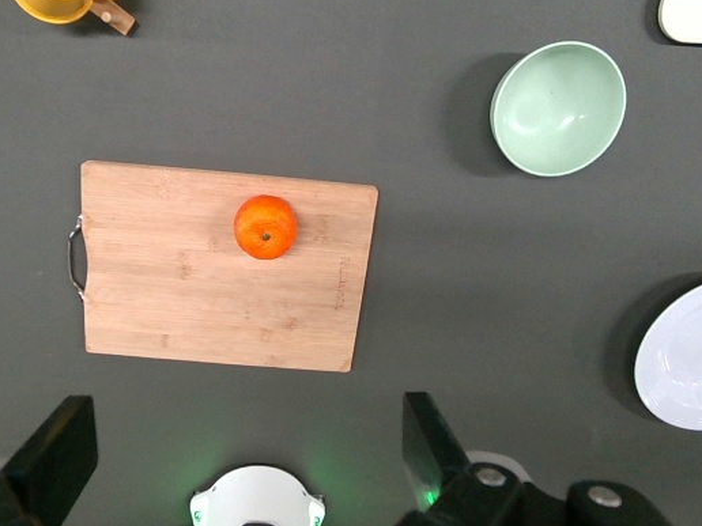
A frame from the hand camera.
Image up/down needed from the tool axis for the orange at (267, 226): Up.
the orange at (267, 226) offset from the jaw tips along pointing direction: 0.38 meters.
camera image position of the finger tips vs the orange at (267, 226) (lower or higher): Lower.
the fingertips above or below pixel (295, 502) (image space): Above.
